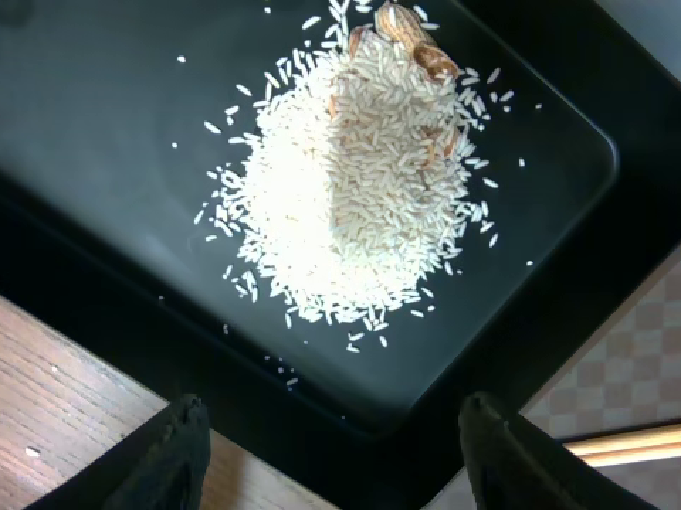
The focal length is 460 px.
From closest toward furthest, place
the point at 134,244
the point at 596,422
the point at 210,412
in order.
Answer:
the point at 210,412
the point at 134,244
the point at 596,422

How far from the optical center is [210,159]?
18.1 centimetres

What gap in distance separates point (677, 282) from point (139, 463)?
0.727 feet

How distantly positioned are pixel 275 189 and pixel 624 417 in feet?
0.629

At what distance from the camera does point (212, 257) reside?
0.191 metres

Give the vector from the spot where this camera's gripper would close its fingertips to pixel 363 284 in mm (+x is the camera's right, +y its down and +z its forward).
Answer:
(13, -22, 99)

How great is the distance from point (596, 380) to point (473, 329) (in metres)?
0.064

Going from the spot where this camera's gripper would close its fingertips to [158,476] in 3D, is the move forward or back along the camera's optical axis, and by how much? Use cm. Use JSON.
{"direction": "back", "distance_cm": 2.6}

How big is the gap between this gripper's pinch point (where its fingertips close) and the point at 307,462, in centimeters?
10.0

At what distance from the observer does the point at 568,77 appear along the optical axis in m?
0.170

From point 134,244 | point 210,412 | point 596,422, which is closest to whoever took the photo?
point 210,412

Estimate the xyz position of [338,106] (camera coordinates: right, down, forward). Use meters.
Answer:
(-0.001, -0.056, 0.175)

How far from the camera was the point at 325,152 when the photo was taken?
0.178 meters

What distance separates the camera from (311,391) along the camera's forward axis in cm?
20.8

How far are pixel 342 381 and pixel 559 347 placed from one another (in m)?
0.091

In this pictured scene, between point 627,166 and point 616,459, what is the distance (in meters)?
0.138

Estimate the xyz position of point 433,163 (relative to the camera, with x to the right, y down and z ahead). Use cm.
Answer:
(3.6, -3.6, 18.1)

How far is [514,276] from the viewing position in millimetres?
197

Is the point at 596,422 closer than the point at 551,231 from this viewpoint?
No

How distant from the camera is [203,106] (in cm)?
17.6

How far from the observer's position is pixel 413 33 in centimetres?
16.9

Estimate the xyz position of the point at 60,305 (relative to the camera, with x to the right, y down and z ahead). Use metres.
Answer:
(-0.101, 0.018, 0.162)

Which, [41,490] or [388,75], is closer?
[388,75]

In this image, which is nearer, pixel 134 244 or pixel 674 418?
pixel 134 244

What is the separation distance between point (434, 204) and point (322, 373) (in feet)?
0.291

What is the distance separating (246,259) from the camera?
191 millimetres

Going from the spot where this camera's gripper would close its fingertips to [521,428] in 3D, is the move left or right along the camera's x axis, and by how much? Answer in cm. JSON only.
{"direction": "right", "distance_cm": 3.2}
